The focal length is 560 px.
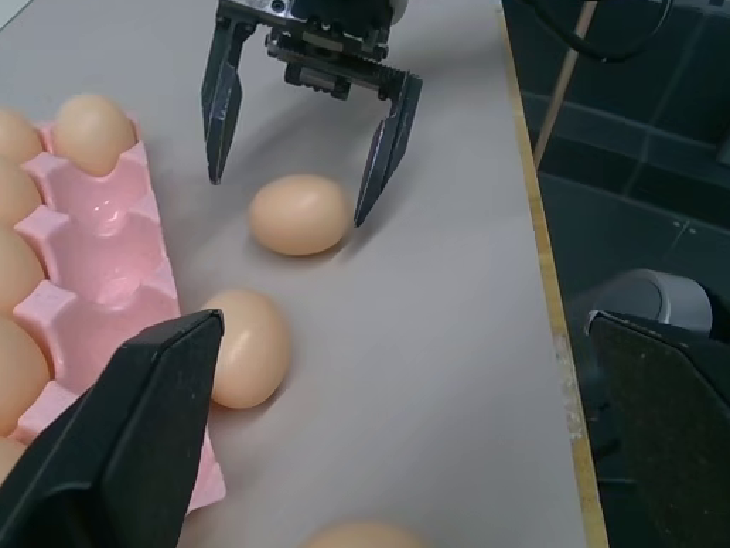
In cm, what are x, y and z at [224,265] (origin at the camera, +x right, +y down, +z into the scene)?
(-6.8, -0.4, 26.6)

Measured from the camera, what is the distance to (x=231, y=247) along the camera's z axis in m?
0.274

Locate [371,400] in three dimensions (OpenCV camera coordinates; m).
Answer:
(0.002, 0.051, 0.222)

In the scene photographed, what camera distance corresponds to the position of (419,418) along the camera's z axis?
21.8 cm

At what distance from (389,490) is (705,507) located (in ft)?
0.459

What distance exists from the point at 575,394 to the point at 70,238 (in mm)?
222

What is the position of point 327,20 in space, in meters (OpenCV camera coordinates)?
(-0.017, -0.112, 0.249)

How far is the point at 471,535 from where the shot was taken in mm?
188

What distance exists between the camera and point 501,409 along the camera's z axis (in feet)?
0.732

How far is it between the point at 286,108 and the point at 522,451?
0.832 ft

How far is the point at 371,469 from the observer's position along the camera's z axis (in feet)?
0.662

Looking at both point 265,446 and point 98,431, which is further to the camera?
point 265,446

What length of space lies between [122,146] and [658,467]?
0.888 ft

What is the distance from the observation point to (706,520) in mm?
70

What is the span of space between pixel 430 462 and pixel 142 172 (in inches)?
7.35

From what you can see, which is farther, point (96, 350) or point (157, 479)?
point (96, 350)

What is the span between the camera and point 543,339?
9.78 inches

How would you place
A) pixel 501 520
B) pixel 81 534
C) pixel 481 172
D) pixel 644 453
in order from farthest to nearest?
pixel 481 172
pixel 501 520
pixel 644 453
pixel 81 534

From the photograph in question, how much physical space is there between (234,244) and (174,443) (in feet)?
0.680

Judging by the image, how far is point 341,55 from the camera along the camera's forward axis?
263mm

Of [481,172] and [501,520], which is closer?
[501,520]

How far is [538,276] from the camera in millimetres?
275

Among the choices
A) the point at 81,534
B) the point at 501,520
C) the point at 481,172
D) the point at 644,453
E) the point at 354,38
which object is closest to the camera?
the point at 81,534
